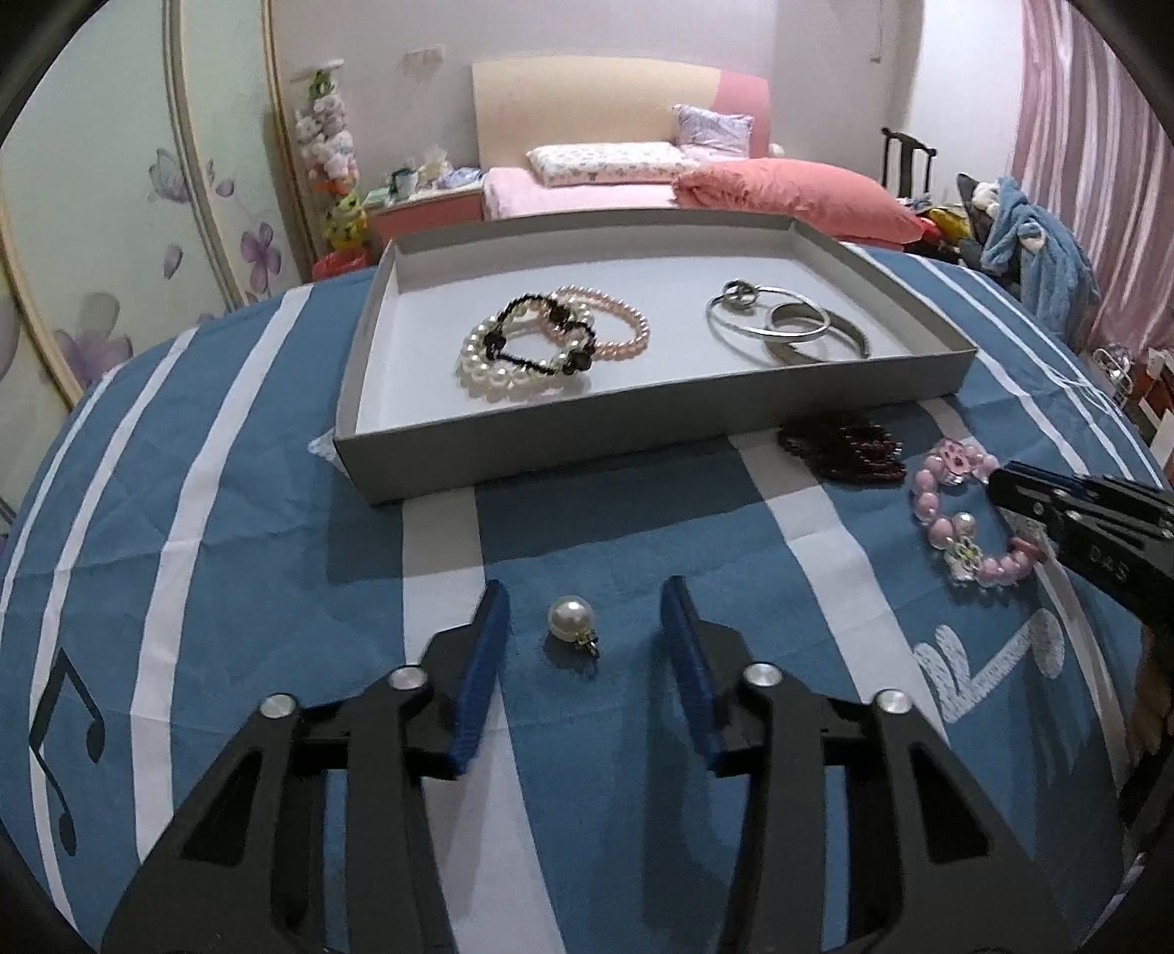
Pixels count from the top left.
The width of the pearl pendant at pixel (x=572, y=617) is 1.2 cm.
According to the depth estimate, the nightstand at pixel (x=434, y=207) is 150.3 cm from the camera.
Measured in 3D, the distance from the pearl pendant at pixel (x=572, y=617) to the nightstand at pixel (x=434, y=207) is 187.3 cm.
